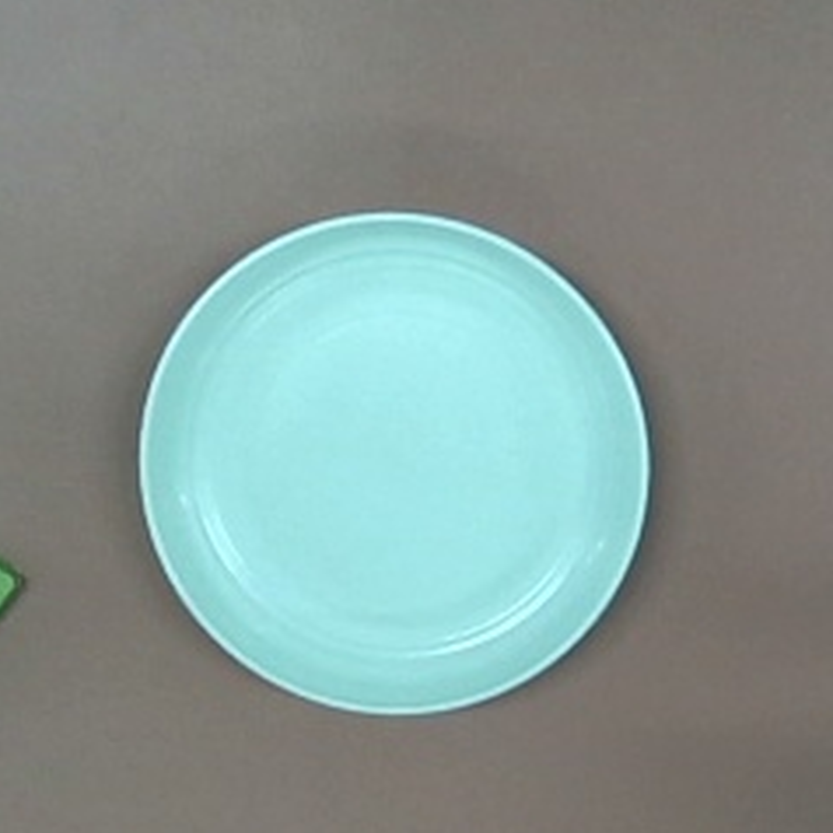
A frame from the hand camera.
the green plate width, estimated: 19.9 cm
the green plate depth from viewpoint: 54.9 cm
